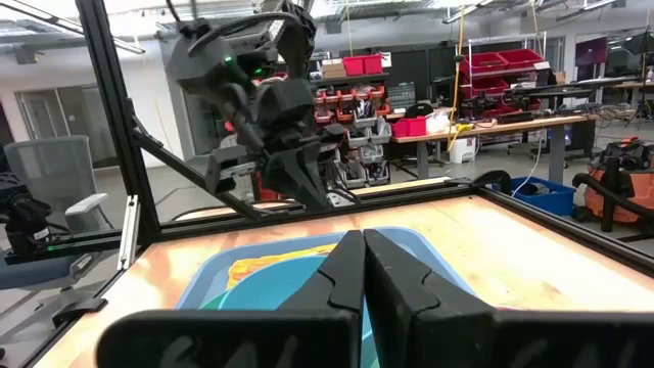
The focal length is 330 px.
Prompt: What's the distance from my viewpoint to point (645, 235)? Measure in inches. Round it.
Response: approx. 81 inches

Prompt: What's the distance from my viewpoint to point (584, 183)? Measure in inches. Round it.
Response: approx. 93 inches

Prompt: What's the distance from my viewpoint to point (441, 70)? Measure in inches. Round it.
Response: approx. 183 inches

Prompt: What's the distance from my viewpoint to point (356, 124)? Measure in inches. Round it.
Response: approx. 87 inches

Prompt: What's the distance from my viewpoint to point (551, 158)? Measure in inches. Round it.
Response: approx. 111 inches

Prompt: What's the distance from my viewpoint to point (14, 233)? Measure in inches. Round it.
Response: approx. 26 inches

